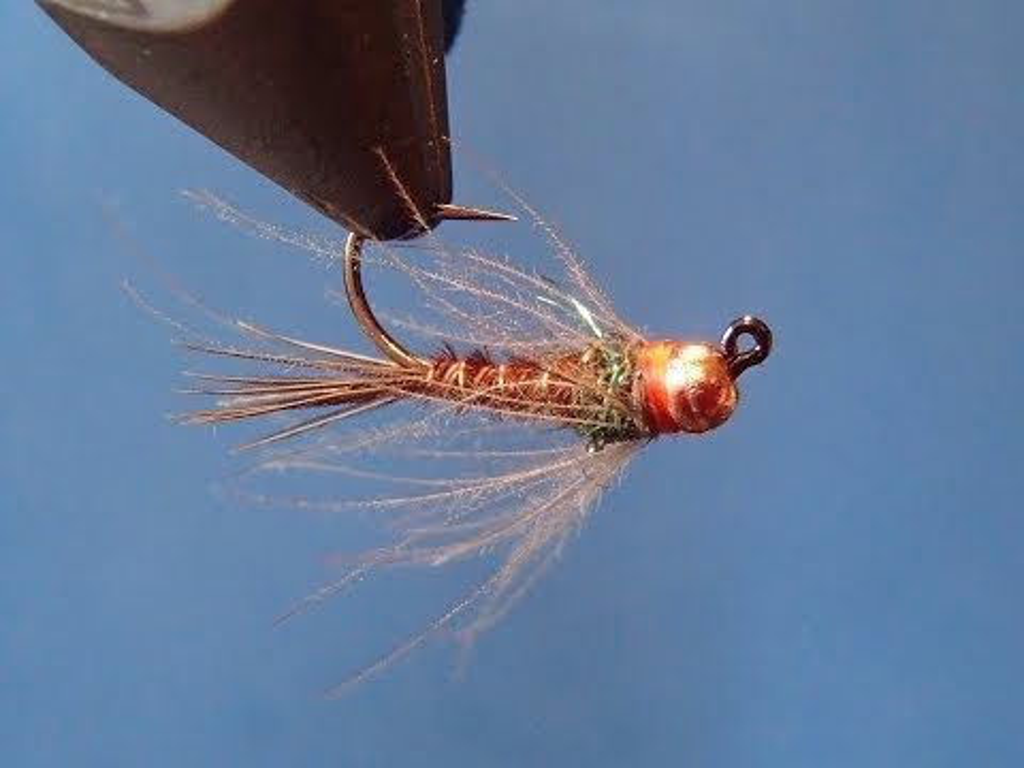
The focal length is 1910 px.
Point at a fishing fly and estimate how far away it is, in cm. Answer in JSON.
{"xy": [476, 414], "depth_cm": 5.9}
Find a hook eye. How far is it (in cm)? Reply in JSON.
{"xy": [752, 350], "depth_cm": 5.6}
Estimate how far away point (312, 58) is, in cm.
5.0
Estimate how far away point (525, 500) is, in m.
0.061
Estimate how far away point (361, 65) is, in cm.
5.1
